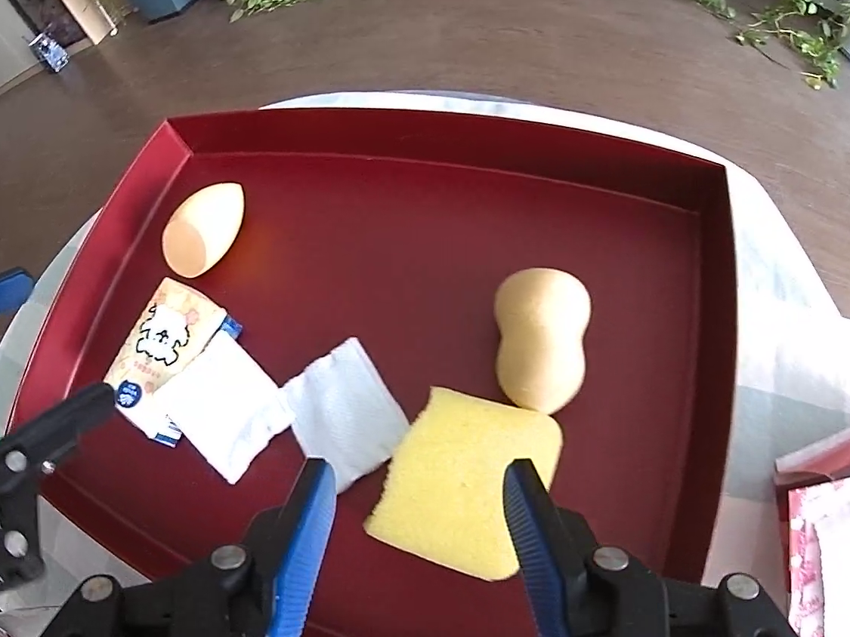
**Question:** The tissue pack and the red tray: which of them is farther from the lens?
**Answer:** the tissue pack

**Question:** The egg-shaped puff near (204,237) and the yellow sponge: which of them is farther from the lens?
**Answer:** the egg-shaped puff

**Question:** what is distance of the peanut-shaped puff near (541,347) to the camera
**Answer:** 168 mm

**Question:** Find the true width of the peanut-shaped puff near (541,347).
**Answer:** 33 mm

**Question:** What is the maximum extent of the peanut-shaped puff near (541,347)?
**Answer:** 55 mm

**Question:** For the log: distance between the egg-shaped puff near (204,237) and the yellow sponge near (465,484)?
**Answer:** 183 mm

